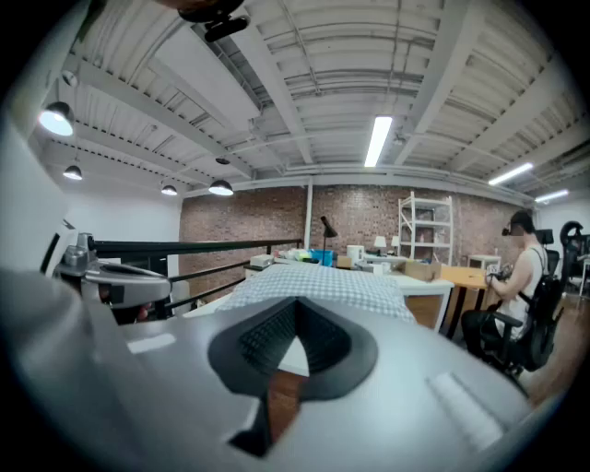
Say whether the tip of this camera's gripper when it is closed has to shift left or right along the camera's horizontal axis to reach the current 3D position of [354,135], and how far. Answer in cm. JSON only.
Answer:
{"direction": "right", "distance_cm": 108.4}

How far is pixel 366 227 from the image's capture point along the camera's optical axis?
2986 mm

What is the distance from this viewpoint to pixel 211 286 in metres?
4.308

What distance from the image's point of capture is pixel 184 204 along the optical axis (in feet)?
17.163

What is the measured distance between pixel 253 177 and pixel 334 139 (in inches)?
101.65

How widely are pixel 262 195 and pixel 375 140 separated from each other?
10.329 feet

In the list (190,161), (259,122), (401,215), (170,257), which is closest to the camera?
(259,122)

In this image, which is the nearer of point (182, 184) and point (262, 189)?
point (262, 189)

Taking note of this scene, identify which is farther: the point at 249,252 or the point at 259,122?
the point at 249,252

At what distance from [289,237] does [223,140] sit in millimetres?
2749

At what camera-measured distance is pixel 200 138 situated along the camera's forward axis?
2.121m

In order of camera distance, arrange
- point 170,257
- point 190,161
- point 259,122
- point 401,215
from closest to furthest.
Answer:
point 259,122
point 401,215
point 190,161
point 170,257

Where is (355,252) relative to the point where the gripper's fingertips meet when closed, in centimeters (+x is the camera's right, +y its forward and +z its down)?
(68.5, 142.1, 20.0)

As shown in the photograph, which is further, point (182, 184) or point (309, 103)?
point (182, 184)

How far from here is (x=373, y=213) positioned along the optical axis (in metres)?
2.951

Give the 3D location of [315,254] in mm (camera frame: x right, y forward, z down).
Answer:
(192, 1380, 248)

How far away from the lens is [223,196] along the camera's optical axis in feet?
14.482

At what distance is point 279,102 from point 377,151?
153.5 centimetres

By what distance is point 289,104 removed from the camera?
1.506 metres

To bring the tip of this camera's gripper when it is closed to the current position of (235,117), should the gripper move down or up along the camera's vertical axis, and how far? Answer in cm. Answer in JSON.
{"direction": "up", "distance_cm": 165.3}

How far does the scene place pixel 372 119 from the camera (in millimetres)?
1693

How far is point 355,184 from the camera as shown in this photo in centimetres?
312.3

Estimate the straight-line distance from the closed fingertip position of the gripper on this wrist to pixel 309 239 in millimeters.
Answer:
3165

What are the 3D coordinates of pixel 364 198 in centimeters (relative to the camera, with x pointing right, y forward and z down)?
(159.4, 303.8, -74.3)

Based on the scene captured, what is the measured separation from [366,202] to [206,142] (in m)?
3.724

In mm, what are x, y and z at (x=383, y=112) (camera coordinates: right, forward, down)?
(1313, 1531, -1787)

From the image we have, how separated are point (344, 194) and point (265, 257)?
8.477ft
